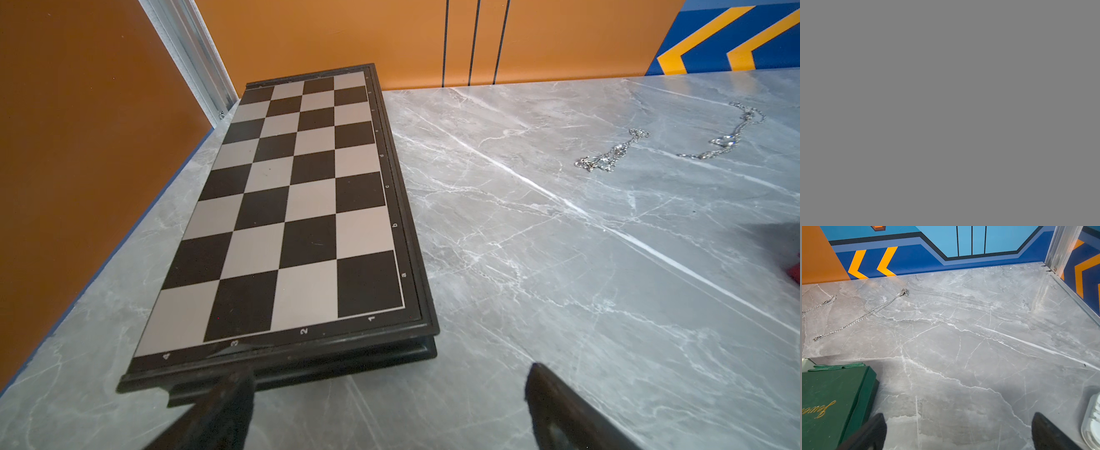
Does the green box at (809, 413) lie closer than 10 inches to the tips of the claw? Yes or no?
Yes.

